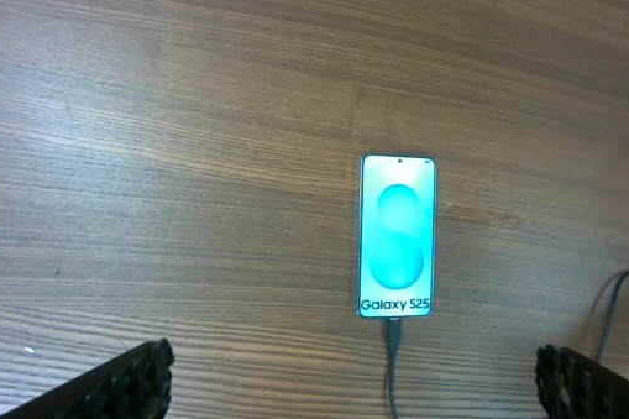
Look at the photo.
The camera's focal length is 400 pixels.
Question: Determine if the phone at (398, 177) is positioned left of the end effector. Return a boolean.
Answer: false

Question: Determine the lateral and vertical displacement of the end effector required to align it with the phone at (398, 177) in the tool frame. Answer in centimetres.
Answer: right by 3.3, down by 4.8

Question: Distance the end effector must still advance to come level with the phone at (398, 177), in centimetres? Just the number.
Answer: 26.8

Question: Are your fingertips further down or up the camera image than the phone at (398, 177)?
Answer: down

